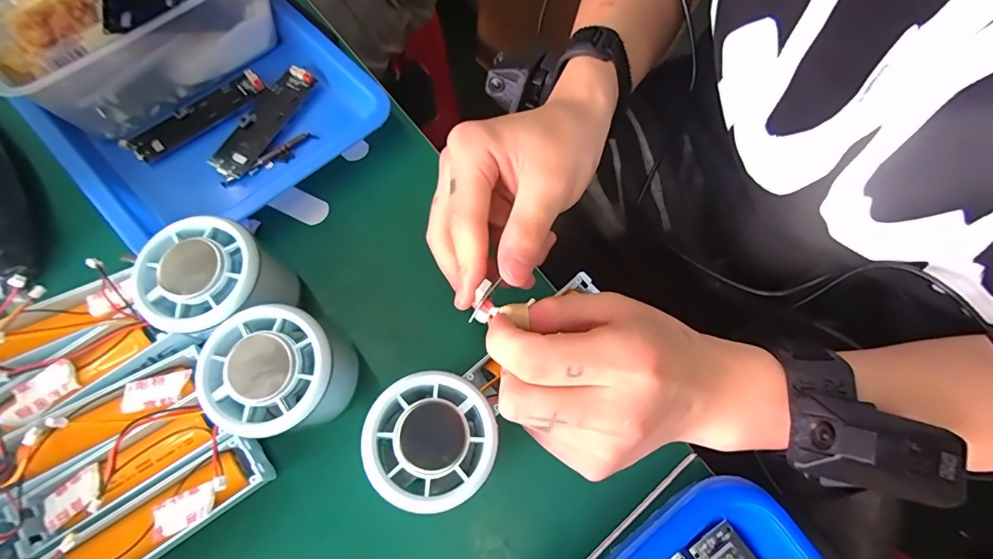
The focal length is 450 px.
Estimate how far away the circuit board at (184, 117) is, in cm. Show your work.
Endpoints: (133, 153), (261, 80)
Actual span ≈ 9.8 cm
Span in the image = √((261 − 133)² + (153 − 80)²) = 147 px
Depth = focal length × actual span / span in the image = 450 × 9.8 / 147 = 30.0 cm
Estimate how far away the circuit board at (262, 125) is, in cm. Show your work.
Endpoints: (305, 68), (222, 176)
Actual span ≈ 9.1 cm
Span in the image = √((305 − 222)² + (176 − 68)²) = 136 px
Depth = focal length × actual span / span in the image = 450 × 9.1 / 136 = 30.1 cm
